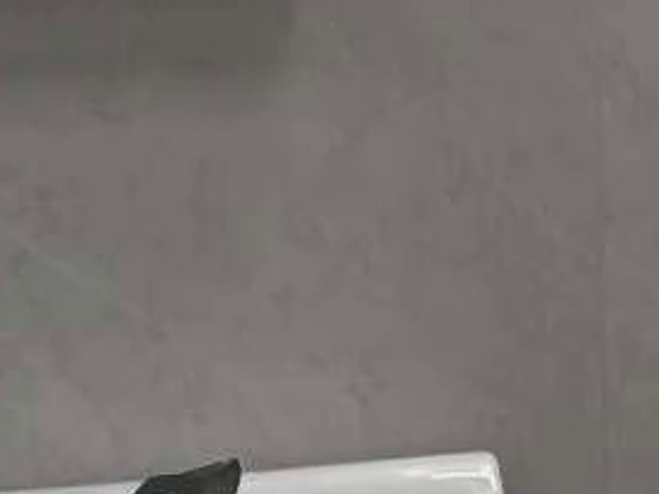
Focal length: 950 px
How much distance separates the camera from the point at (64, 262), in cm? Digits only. 58.8
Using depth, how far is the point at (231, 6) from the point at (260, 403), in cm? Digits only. 24.4
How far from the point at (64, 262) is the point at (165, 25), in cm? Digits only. 15.4
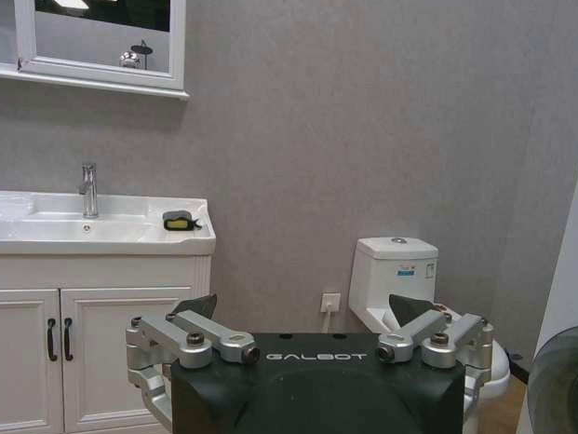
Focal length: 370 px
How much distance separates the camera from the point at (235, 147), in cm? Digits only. 143.0
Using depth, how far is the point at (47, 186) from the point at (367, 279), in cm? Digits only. 127.1
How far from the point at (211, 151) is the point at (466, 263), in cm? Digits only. 137.7
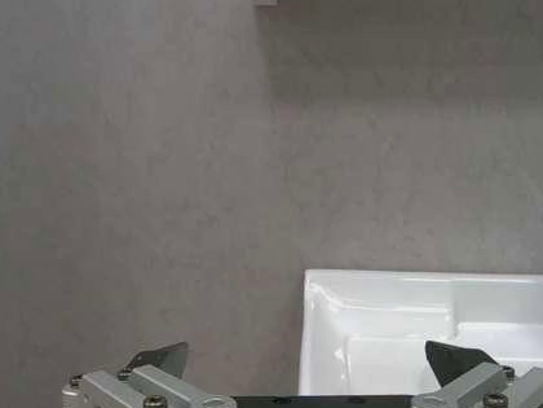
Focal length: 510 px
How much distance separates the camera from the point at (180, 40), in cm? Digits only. 70.9
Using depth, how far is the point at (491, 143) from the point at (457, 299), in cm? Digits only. 22.6
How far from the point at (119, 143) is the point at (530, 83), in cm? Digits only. 57.5
